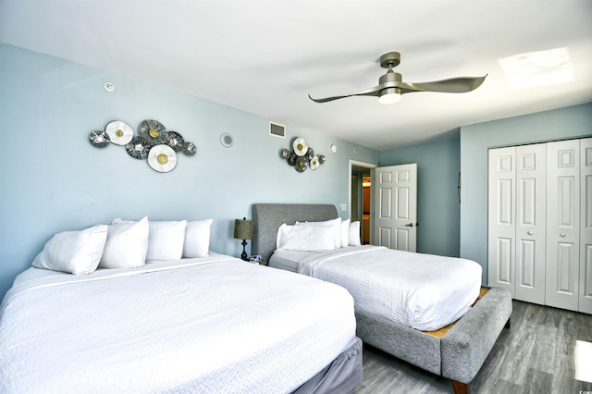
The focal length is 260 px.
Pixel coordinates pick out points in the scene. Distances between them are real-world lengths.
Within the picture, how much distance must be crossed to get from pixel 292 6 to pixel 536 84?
2550 mm

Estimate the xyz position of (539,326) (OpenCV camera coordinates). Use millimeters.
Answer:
(2557, 1354, 2738)

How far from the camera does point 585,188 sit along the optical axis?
3.03 m

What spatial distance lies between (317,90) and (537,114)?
2894 millimetres

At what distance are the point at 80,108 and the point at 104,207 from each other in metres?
0.90

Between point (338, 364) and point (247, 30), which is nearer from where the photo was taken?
point (338, 364)

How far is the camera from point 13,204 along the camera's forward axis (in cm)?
204

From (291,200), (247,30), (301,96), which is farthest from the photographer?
(291,200)

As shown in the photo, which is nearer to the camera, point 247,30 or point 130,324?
point 130,324

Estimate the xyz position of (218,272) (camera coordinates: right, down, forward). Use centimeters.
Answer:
(-58, 57, 197)

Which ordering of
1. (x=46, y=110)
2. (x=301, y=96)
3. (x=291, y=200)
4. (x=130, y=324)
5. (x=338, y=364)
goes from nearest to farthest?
1. (x=130, y=324)
2. (x=338, y=364)
3. (x=46, y=110)
4. (x=301, y=96)
5. (x=291, y=200)

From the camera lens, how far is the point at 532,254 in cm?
336

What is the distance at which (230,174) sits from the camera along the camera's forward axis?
3.30 meters

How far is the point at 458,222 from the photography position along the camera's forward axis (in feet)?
14.7

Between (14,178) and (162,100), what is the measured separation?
138cm

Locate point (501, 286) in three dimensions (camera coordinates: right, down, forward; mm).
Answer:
(2798, 1214, 3549)

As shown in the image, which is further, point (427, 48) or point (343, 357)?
point (427, 48)

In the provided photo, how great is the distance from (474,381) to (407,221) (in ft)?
10.4

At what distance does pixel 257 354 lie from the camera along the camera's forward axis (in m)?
1.11

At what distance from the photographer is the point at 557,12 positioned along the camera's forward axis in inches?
63.1

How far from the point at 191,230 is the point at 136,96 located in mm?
1440

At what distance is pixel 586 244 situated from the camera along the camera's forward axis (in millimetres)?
3016

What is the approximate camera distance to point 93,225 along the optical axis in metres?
2.36
